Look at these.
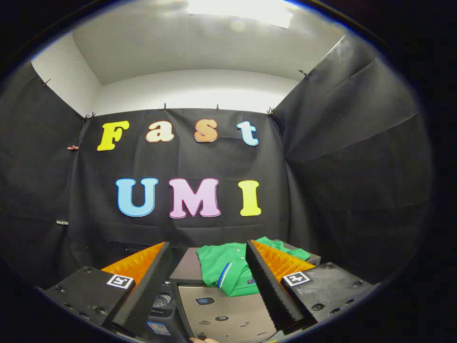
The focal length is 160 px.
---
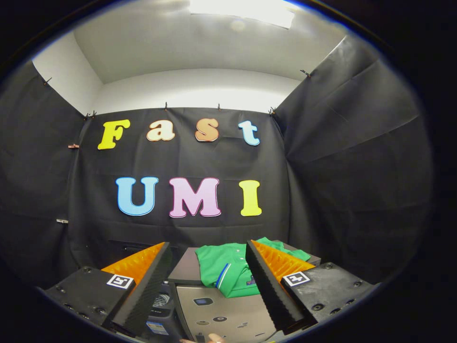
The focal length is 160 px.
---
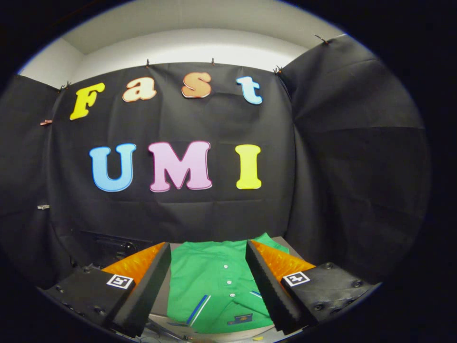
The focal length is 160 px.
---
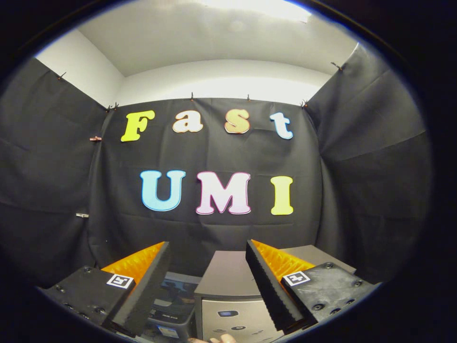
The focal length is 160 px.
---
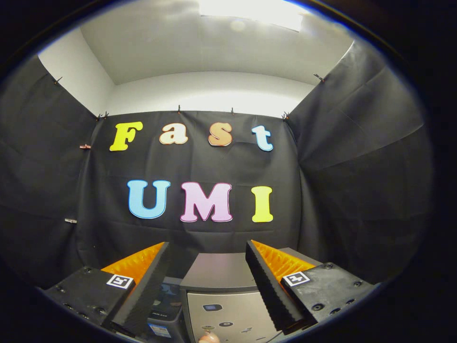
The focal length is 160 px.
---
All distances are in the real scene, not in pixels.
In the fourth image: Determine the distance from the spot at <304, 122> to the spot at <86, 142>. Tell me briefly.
Somewhere around 1864 millimeters.

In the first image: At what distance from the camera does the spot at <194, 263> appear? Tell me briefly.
Around 371 millimeters.

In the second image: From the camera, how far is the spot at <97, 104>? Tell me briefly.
Somewhere near 1352 millimeters.

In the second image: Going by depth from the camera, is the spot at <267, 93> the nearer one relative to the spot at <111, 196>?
No

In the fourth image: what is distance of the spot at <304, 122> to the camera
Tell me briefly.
It's roughly 1164 millimeters from the lens.

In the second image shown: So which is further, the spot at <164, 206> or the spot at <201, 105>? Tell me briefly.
Farther: the spot at <201, 105>

